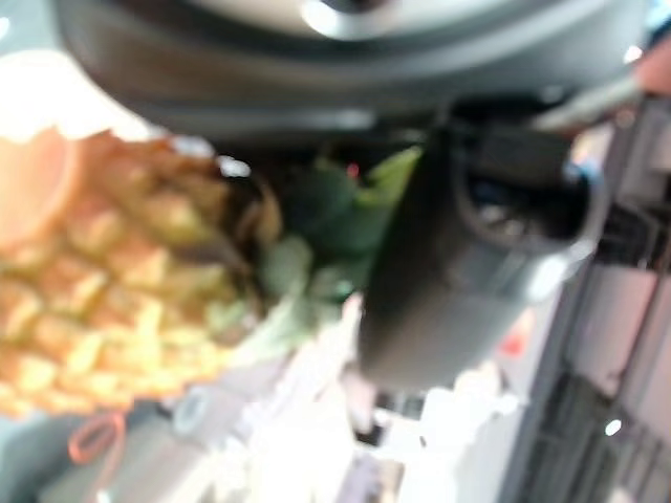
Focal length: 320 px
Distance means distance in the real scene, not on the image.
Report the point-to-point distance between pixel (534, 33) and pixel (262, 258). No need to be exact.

About 8 centimetres apart.

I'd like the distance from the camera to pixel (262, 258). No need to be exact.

Roughly 9 centimetres from the viewpoint.

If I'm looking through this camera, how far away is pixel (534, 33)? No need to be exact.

Pixel (534, 33) sits about 4 centimetres away.

